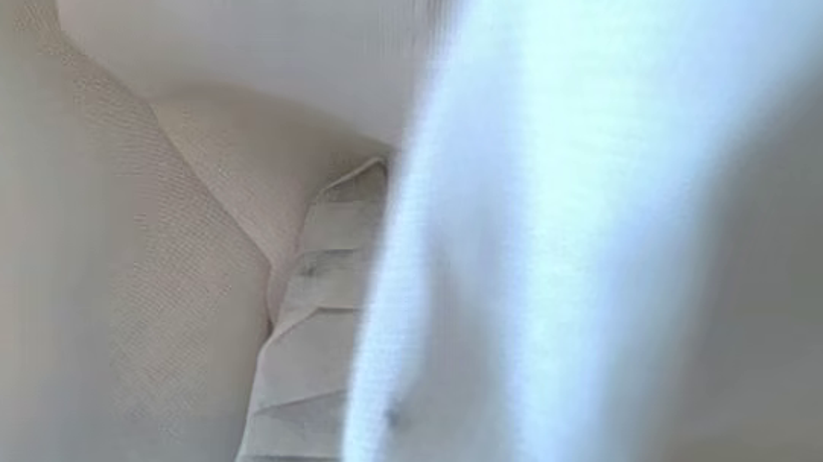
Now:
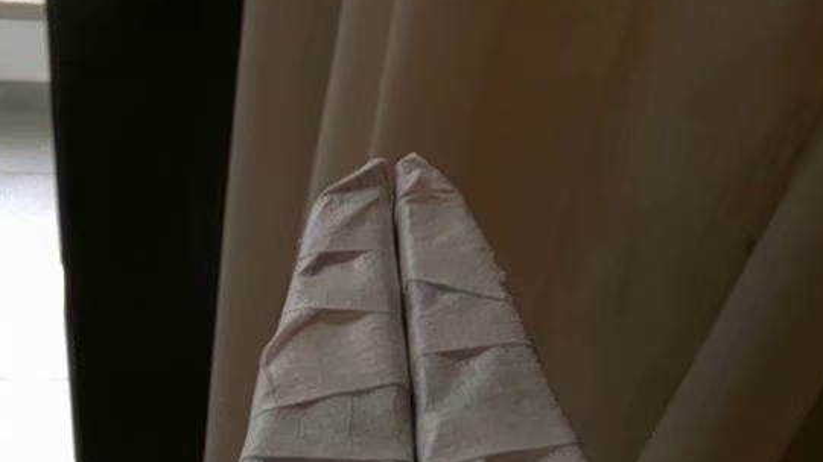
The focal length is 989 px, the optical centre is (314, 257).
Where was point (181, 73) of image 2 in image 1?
out of view
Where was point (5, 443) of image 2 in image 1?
out of view
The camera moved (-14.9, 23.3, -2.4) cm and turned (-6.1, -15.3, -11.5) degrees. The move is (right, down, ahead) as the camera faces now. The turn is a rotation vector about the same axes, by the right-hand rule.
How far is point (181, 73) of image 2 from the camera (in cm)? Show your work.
In image 1: out of view, so can't triangulate
Estimated depth ≈ 52.1 cm
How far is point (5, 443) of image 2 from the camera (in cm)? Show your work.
In image 1: out of view, so can't triangulate
Estimated depth ≈ 149.2 cm
